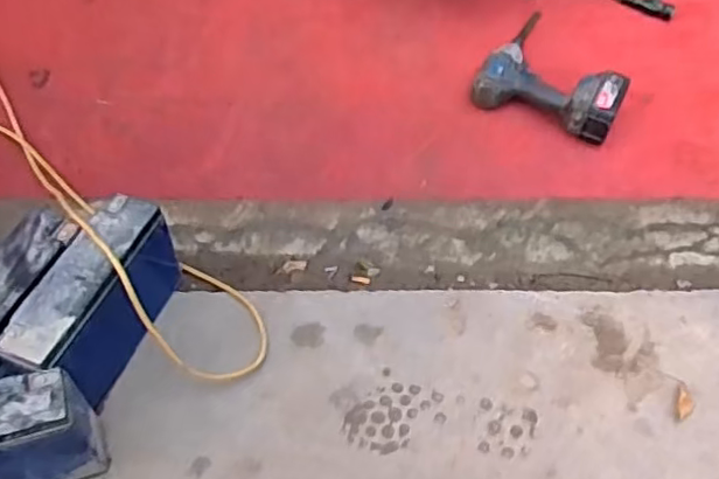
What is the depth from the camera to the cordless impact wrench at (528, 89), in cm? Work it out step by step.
Edges: (485, 58), (616, 117)
Actual size across the line of sight: about 26.4 cm
Size in the image = sqrt((616 - 485)^2 + (117 - 58)^2) = 144 px
Focal length: about 690 px
Depth = focal length * actual size / size in the image = 690 * 26.4 / 144 = 126.5 cm
